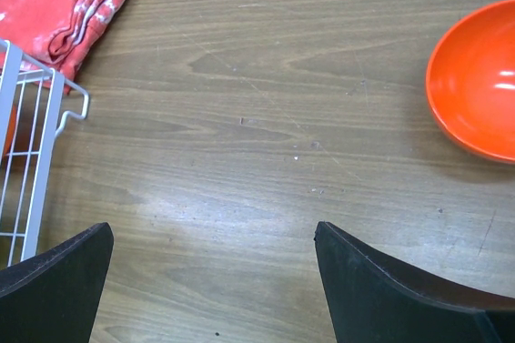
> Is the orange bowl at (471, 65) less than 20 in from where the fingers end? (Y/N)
Y
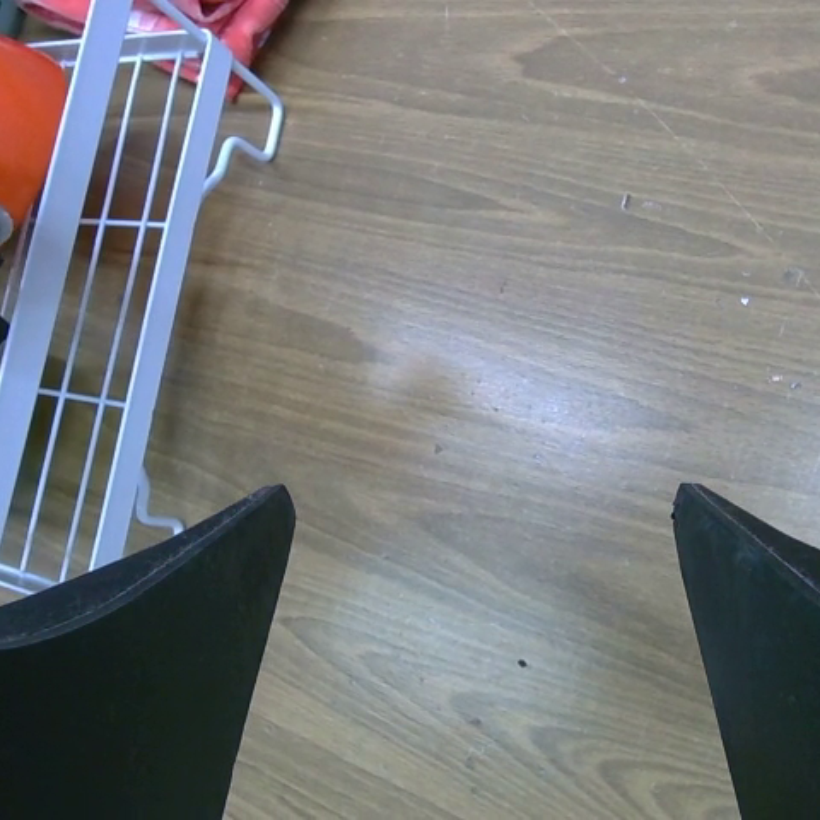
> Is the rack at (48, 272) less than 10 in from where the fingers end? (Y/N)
Y
